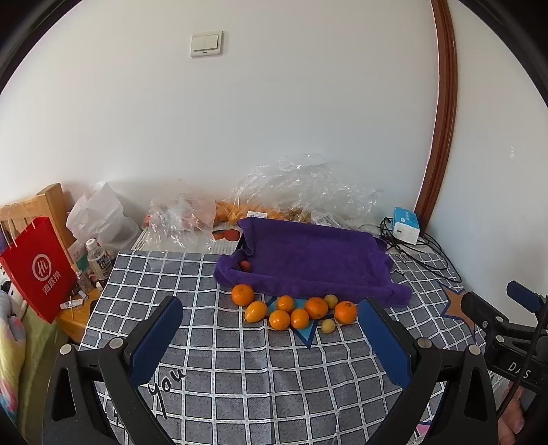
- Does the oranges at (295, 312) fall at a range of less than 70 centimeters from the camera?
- yep
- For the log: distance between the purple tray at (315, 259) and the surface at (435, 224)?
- It's about 55.7 centimeters.
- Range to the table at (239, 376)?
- The depth is 24.5 centimeters.
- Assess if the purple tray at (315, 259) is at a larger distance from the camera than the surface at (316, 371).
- yep
